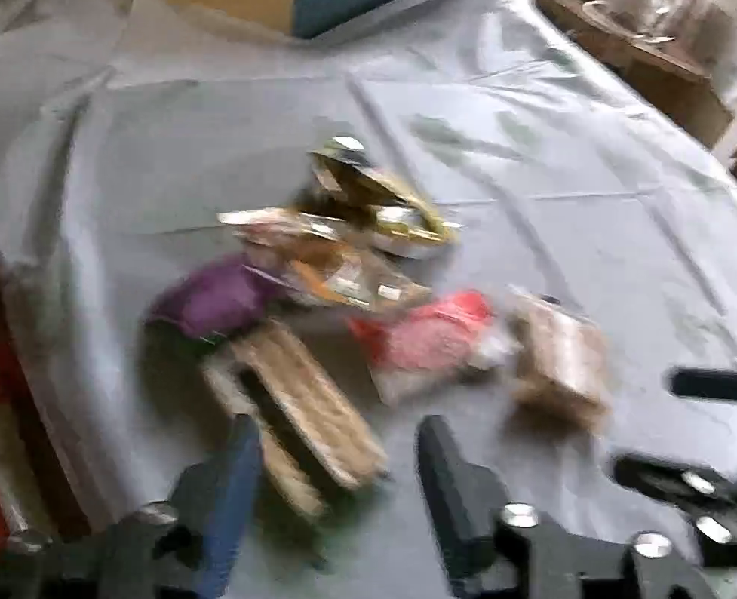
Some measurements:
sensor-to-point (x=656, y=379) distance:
28.6 centimeters.
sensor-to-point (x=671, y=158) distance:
49.6 centimeters.
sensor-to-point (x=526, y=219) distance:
34.6 centimeters.
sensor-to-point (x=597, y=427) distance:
24.2 centimeters.
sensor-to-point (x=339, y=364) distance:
23.7 centimeters.
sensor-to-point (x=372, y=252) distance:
25.5 centimeters.
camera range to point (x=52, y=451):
15.5 centimeters.
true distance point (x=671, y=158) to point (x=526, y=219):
33.8 centimeters.
